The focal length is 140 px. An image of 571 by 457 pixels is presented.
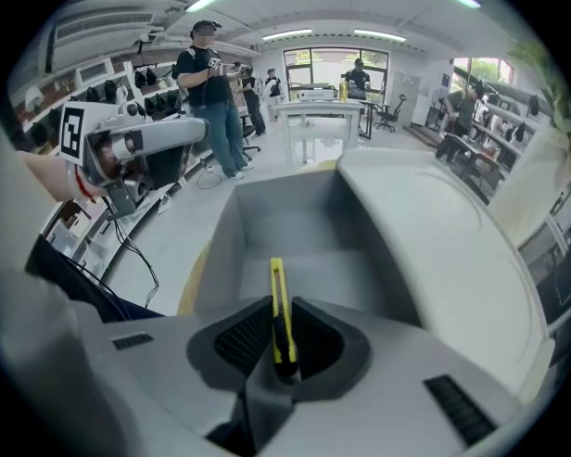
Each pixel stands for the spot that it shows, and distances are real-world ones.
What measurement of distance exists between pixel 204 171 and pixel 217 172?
38.4 centimetres

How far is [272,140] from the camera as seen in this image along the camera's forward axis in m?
2.65

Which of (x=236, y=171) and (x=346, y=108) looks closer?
(x=346, y=108)

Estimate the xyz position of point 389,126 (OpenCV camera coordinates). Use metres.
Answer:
(2.963, -2.910, 2.867)

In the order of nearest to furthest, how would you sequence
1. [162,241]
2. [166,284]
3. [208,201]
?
1. [166,284]
2. [162,241]
3. [208,201]

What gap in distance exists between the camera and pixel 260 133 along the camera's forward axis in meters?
2.84

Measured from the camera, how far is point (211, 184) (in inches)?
73.14

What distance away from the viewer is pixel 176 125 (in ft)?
0.32

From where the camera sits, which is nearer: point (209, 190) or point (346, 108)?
point (346, 108)

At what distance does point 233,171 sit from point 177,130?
1.87m

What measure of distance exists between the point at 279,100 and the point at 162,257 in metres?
4.98

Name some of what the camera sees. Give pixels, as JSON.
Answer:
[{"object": "open hinged lid", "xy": [292, 222]}]

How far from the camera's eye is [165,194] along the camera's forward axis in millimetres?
1576

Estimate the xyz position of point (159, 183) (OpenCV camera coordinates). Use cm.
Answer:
(-18.9, -6.8, 16.2)

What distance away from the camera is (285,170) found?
180.9cm

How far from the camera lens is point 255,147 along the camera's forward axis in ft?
7.41

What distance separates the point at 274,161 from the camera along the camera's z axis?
199.5cm

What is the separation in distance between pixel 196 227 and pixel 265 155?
1.62m
